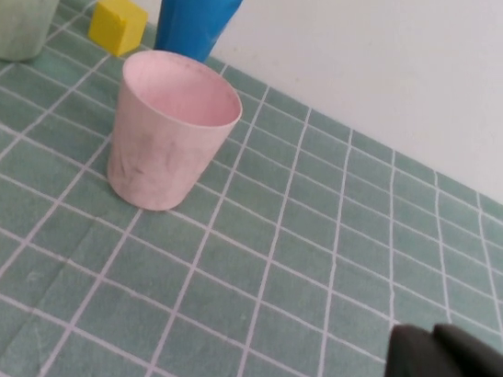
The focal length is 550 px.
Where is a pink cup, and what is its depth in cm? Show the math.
Location: (178, 109)
Edges: (162, 209), (187, 58)
Size in pixels = sqrt((187 - 162)^2 + (209 - 58)^2) = 153 px
True size ≈ 10.4 cm
Distance from the camera = focal length * true size / size in pixels = 550 * 10.4 / 153 = 37.4 cm
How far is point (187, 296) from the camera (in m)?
0.345
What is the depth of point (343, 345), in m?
0.368
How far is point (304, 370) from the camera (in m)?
0.341
